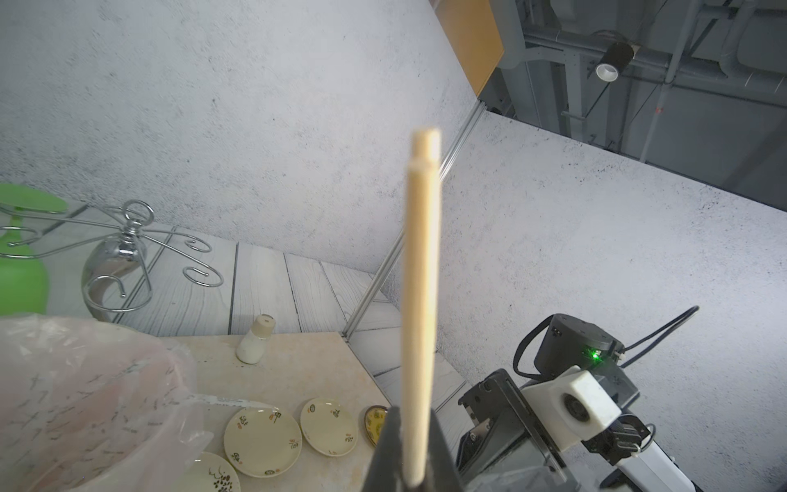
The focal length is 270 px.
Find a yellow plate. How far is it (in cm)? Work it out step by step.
Location: (375, 414)
Opposite edges: (368, 437), (378, 405)
Size in the image = √((378 - 368)² + (437 - 405)²) = 34 px
Actual size ≈ 9.2 cm
Distance from the camera = focal length × actual size / size in the image = 270 × 9.2 / 34 = 73.1 cm
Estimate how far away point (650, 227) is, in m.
0.654
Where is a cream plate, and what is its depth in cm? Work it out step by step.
Location: (263, 443)
Opposite edges: (224, 443), (301, 443)
Size in the image = 301 - 224 = 77 px
Actual size ≈ 14.7 cm
Distance from the camera = focal length × actual size / size in the image = 270 × 14.7 / 77 = 51.5 cm
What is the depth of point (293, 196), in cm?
68.7
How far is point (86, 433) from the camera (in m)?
0.268
